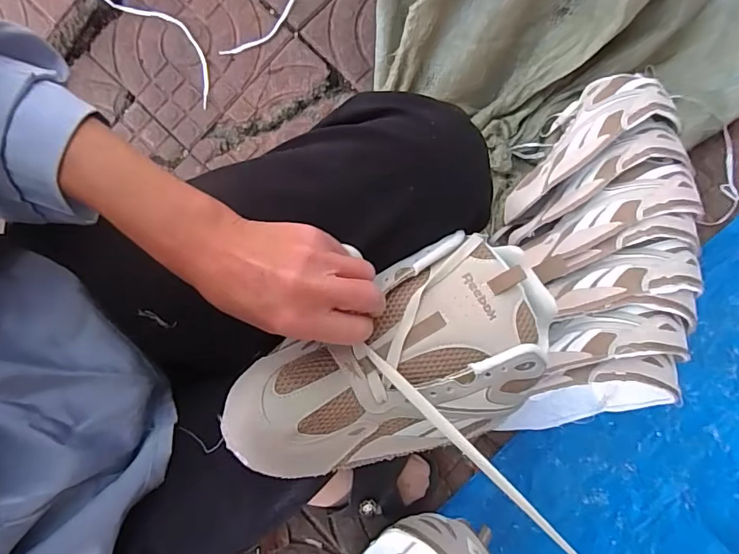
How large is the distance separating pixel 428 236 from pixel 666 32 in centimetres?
60.1

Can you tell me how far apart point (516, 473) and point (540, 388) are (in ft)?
0.558

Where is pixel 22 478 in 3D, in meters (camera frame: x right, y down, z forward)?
(-0.196, 0.114, 0.269)

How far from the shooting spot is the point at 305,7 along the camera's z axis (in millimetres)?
754

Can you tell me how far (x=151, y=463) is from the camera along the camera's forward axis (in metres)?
0.319

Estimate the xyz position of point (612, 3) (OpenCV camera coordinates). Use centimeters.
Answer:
(31.8, -35.9, 62.3)

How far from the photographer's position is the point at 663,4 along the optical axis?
2.191 ft

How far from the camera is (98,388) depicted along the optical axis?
1.056 feet

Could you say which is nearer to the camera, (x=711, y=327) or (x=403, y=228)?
(x=403, y=228)

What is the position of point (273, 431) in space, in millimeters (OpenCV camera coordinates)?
(-59, 95, 290)

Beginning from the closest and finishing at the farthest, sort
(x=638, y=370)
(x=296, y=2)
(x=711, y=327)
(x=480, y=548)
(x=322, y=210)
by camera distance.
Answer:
(x=322, y=210), (x=638, y=370), (x=480, y=548), (x=711, y=327), (x=296, y=2)

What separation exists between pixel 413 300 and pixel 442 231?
5.4 cm

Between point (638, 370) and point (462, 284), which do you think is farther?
point (638, 370)

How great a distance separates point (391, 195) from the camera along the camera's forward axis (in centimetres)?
30.9

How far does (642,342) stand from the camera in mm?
515

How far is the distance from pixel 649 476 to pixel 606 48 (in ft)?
1.945

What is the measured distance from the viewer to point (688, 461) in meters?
0.636

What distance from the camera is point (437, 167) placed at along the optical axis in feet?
1.001

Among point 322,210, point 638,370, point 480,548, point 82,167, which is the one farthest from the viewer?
point 480,548

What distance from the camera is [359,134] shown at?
1.029ft

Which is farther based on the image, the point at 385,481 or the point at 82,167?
the point at 385,481

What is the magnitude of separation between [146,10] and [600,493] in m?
1.000

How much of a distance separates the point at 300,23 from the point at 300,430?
0.677m
